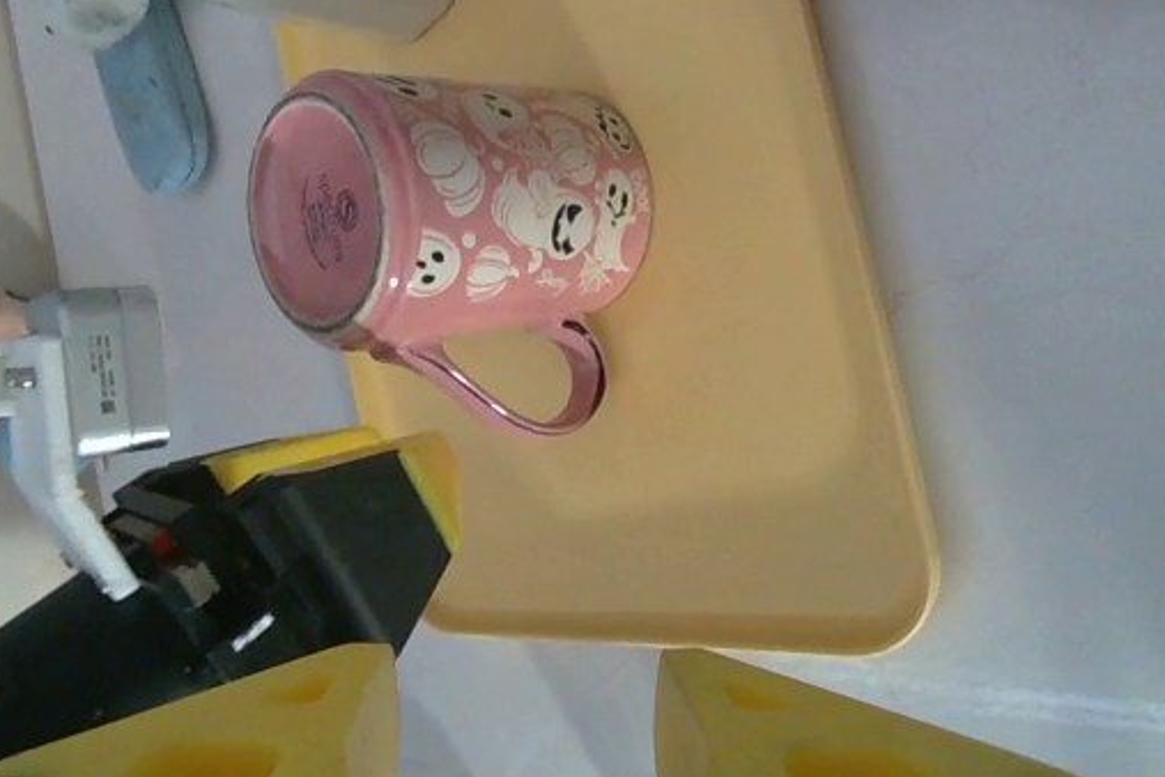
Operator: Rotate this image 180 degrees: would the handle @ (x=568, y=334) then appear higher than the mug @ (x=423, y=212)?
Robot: yes
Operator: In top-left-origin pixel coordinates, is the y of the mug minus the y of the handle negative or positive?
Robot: negative
